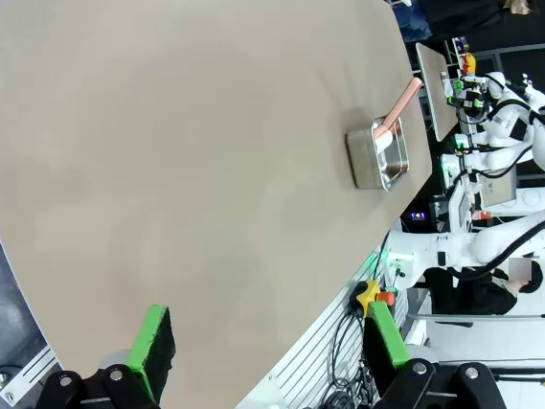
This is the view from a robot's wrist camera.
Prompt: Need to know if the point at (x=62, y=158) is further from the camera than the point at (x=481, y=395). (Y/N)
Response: Y.

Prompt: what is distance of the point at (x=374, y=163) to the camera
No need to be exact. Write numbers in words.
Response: Five hundred sixty-three millimetres.

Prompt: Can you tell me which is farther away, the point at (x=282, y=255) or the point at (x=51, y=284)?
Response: The point at (x=282, y=255).

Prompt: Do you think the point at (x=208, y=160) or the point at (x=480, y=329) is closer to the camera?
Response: The point at (x=208, y=160).

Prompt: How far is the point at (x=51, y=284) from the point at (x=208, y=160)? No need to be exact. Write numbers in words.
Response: One hundred ninety-three millimetres.

